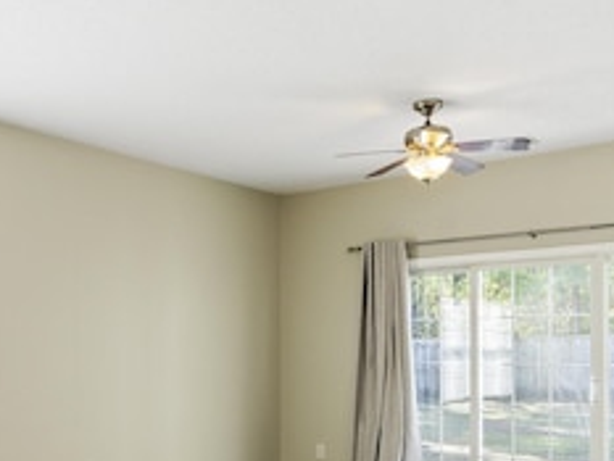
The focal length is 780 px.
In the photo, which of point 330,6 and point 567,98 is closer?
point 330,6

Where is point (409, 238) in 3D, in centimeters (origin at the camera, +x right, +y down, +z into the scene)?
(82, 11, 692)

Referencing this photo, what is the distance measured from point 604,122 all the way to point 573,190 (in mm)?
754

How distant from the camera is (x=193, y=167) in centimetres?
651

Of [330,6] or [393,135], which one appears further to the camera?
[393,135]

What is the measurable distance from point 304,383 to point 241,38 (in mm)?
4113

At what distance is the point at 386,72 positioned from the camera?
4.54 metres

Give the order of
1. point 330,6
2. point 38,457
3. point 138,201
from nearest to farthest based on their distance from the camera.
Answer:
point 330,6 < point 38,457 < point 138,201

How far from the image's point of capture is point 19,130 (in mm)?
5186

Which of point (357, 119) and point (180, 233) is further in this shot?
point (180, 233)

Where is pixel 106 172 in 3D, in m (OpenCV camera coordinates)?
(-1.53, -0.43, 5.86)

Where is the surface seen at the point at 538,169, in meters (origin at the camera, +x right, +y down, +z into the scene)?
(1.70, -0.40, 6.49)

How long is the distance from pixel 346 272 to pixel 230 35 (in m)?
3.63

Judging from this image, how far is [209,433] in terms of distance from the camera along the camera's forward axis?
258 inches

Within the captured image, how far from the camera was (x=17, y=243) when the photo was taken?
5.02 m

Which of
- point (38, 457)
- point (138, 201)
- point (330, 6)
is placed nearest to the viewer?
point (330, 6)

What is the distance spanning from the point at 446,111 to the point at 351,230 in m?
2.17

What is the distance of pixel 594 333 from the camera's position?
6.11 metres

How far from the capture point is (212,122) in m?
5.31

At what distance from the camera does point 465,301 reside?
669 centimetres

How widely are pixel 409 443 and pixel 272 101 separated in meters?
3.21

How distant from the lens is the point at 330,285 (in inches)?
288

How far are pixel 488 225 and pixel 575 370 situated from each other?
1296mm
